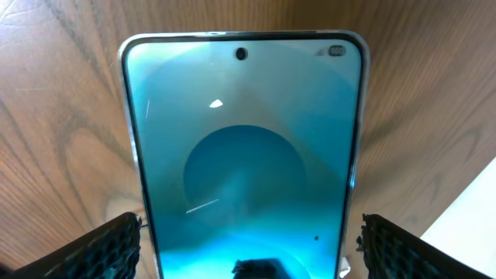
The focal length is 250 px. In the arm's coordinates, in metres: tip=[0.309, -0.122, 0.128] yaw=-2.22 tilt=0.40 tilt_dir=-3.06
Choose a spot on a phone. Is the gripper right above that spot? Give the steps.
Phone: pixel (245, 99)
Going straight down, the gripper lands at: (247, 228)
Offset right in the image ≈ 0.003 m
Offset up in the image ≈ 0.049 m
Image right, in the arm's axes = (cos(yaw), sin(yaw)) = (cos(-2.22), sin(-2.22)) = (-0.605, -0.797)
Image up, in the arm's axes = (-sin(yaw), cos(yaw)) = (0.797, -0.605)
Move = offset right · image right + offset up · image up = 0.003 · (-0.605, -0.797) + 0.049 · (0.797, -0.605) = (0.037, -0.032) m
Goal = tip + move = (0.309, -0.122) + (0.037, -0.032) = (0.346, -0.154) m
Distance to move = √(0.037² + (-0.032)²) = 0.049 m
Lined up (within 0.02 m)? 0.049 ≥ 0.02, so no
